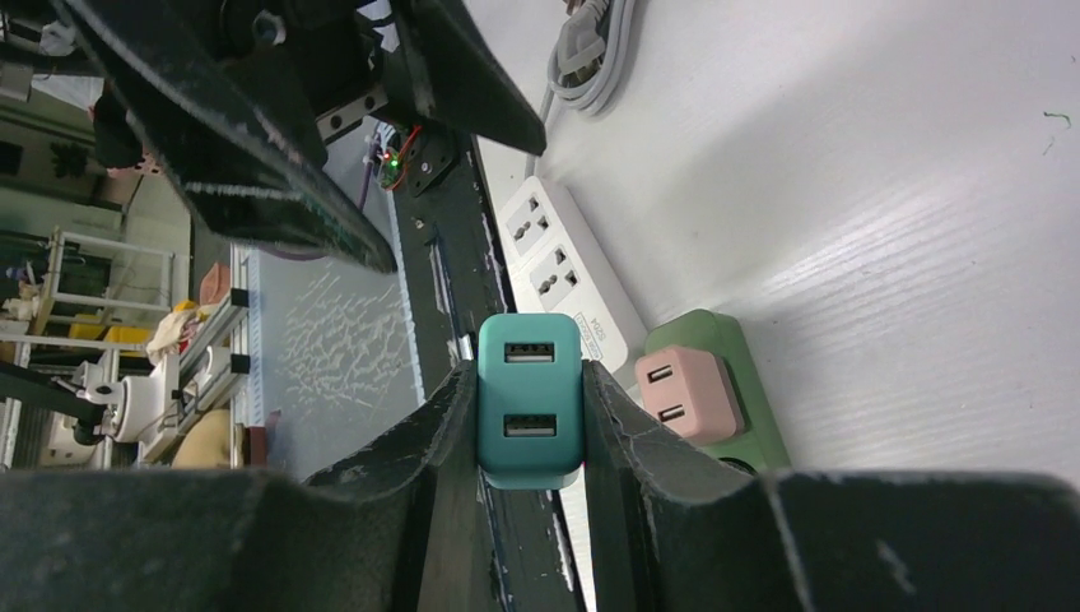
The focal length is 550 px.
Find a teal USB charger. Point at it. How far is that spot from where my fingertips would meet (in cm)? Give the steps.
Where the fingertips would meet: at (531, 370), depth ≈ 15.0 cm
Teal USB charger: at (530, 445), depth ≈ 12.7 cm
Ahead = object depth - fingertip depth = 12.7 - 15.0 = -2.3 cm
Right of the fingertips ≈ 0.0 cm
Down from the fingertips ≈ 1.5 cm
Distance = √(ahead² + right² + down²) = √((-2.3)² + 0.0² + 1.5²) = 2.7 cm
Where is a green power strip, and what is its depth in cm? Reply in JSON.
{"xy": [703, 330], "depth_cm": 28.0}
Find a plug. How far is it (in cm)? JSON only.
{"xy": [684, 381], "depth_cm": 23.2}
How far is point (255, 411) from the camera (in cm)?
74.3
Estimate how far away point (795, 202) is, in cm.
28.7
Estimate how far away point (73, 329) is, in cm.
387.0
